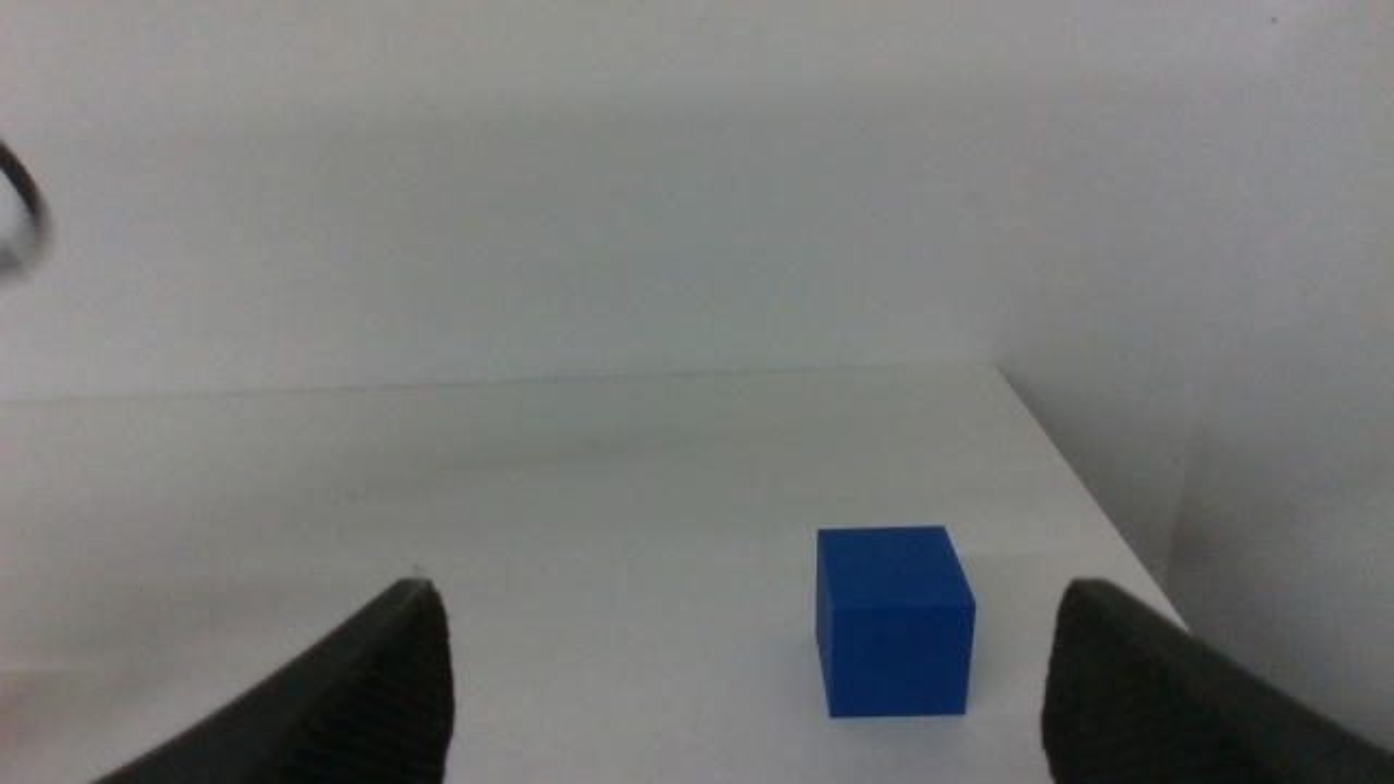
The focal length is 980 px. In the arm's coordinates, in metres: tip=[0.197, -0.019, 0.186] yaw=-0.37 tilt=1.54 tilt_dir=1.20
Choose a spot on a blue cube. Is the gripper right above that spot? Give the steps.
Blue cube: at (894, 621)
Going straight down, the gripper lands: below the image
Offset right in the image ≈ 0.058 m
Offset up in the image ≈ 0.191 m
Image right, in the arm's axes = (cos(yaw), sin(yaw)) = (cos(-0.37), sin(-0.37)) = (0.932, -0.362)
Image up, in the arm's axes = (-sin(yaw), cos(yaw)) = (0.362, 0.932)
Move = offset right * image right + offset up * image up = 0.058 * (0.932, -0.362) + 0.191 * (0.362, 0.932) = (0.123, 0.157) m
Target = tip + move = (0.197, -0.019) + (0.123, 0.157) = (0.320, 0.138) m
Length of the move = sqrt(0.123^2 + 0.157^2) = 0.199 m
Lined up (within 0.02 m)? 0.199 >= 0.02, so no
